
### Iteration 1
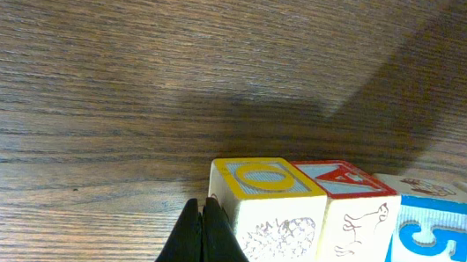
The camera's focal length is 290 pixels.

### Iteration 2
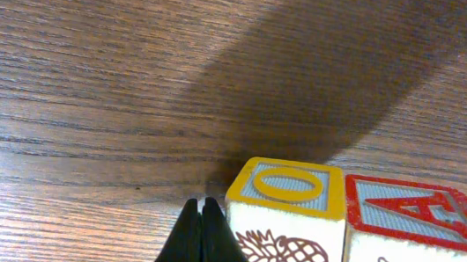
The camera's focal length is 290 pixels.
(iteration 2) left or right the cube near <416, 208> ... right
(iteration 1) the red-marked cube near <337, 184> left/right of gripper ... right
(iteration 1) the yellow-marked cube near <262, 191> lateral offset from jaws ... right by 0.018 m
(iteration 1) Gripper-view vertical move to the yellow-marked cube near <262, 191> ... up
